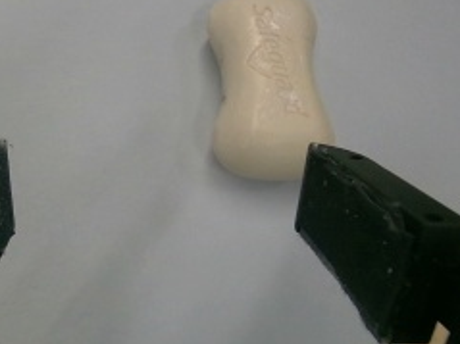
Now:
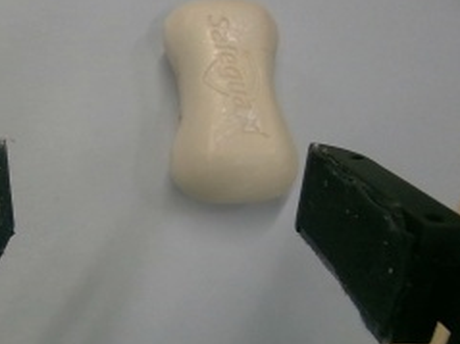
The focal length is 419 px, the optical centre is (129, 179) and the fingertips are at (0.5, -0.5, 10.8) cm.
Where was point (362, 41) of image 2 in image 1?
[394, 38]
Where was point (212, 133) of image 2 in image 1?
[256, 111]
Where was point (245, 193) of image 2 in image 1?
[285, 168]
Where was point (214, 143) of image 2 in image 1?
[258, 120]
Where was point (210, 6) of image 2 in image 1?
out of view
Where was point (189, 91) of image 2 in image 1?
[233, 74]
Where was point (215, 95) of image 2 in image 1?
[258, 77]
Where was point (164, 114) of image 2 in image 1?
[205, 97]
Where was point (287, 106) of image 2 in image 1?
[322, 95]
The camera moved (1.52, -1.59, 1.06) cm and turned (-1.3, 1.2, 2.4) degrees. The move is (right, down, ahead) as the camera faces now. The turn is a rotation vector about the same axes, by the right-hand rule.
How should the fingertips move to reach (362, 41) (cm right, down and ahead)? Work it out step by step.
In image 1: (394, 38)
Lens distortion: small
With the camera's turn undone = (394, 38) rotated by (1.3, -1.2, -2.4) degrees = (378, 18)
Shift in y = 18 - 41 = -23 px
Pixels from centre = 18 - 179 = -161 px
Depth = (focal length * move down - pixels from centre * move ahead) / shift = (419 * (-1.59) - (-161) * 1.06) / (-23) = (-666.21 - (-170.66)) / (-23) = -495.55 / (-23) = 21.5 cm
Right of the camera ~ 12.1 cm
Down from the camera ~ -7.2 cm
From the fingertips = (right, down, depth) - fingertips = (12.1, -7.2, 21.5) - (0.5, -0.5, 10.8) = (11.6, -6.7, 10.7) cm
Between the fingers? no
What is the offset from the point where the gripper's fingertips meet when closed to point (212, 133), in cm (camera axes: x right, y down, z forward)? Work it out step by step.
In image 1: (256, 111)
Lens distortion: small
With the camera's turn undone = (256, 111) rotated by (1.3, -1.2, -2.4) degrees = (244, 97)
Shift in y = 97 - 133 = -36 px
Pixels from centre = 97 - 179 = -82 px
Depth = (focal length * move down - pixels from centre * move ahead) / shift = (419 * (-1.59) - (-82) * 1.06) / (-36) = (-666.21 - (-86.92)) / (-36) = -579.29 / (-36) = 16.1 cm
Right of the camera = (x - centre x) * depth / focal length = (212 - 129) * 16.1 / 419 = 3.2 cm
Down from the camera = (y - centre y) * depth / focal length = (133 - 179) * 16.1 / 419 = -1.8 cm
From the fingertips = (right, down, depth) - fingertips = (3.2, -1.8, 16.1) - (0.5, -0.5, 10.8) = (2.7, -1.3, 5.3) cm
Between the fingers? no
